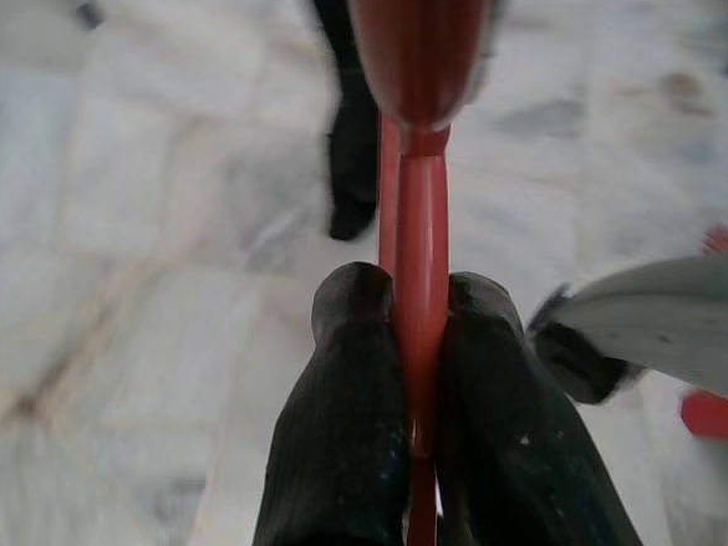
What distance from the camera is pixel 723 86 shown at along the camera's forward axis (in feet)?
3.294

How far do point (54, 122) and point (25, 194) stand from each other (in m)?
0.123

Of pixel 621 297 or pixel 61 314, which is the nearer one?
pixel 621 297

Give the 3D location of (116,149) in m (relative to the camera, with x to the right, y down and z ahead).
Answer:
(-0.389, -0.194, 0.790)

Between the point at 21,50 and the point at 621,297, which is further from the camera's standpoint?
the point at 21,50

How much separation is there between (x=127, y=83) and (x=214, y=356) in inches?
18.28

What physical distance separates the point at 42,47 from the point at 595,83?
971 mm

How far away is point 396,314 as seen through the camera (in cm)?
7.7

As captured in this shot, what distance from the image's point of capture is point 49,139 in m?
0.786

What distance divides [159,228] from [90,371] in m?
0.227

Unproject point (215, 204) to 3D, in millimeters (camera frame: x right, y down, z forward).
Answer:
(-232, -108, 788)

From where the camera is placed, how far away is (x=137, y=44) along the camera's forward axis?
823 mm

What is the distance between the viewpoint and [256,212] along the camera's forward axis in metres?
0.794

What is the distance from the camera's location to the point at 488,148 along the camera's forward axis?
87.5cm

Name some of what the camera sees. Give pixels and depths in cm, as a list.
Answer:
- red bar (422, 233): 7.7 cm

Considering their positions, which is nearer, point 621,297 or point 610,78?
point 621,297

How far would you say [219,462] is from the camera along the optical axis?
0.681 meters

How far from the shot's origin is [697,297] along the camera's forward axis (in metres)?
0.277
